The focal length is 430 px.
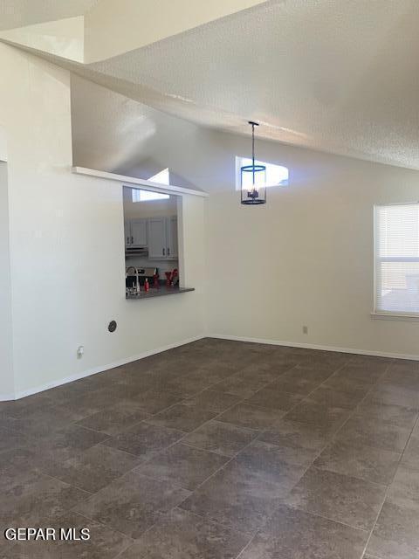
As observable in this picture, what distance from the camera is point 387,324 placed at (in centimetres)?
548

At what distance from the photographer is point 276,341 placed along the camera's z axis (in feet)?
20.8

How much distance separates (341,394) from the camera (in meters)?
4.11

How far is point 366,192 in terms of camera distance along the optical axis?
5.52 m

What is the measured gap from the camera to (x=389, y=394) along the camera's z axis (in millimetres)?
4098

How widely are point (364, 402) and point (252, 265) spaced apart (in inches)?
118

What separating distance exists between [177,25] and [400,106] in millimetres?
1494

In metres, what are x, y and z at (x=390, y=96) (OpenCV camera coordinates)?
(1.11, -1.12, 2.61)

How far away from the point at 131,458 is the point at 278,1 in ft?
9.22

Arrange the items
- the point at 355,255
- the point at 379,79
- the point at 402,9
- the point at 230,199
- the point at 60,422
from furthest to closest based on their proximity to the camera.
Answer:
1. the point at 230,199
2. the point at 355,255
3. the point at 60,422
4. the point at 379,79
5. the point at 402,9

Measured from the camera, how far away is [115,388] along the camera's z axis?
4.39 m

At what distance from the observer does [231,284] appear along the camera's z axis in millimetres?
6699

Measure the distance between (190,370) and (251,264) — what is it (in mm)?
2142

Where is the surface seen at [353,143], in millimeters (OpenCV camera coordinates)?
(1382, -1306, 4105)

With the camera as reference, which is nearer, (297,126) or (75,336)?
(297,126)

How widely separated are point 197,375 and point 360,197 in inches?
122

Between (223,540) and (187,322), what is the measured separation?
457 cm

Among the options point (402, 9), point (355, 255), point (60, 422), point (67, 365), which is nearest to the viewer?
point (402, 9)

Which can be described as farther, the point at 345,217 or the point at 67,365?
the point at 345,217

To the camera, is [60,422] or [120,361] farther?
[120,361]

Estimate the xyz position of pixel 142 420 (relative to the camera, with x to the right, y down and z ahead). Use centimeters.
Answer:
(-55, 117, 354)

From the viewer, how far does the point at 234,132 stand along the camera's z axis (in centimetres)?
605

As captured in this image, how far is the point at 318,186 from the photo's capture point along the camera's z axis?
586cm
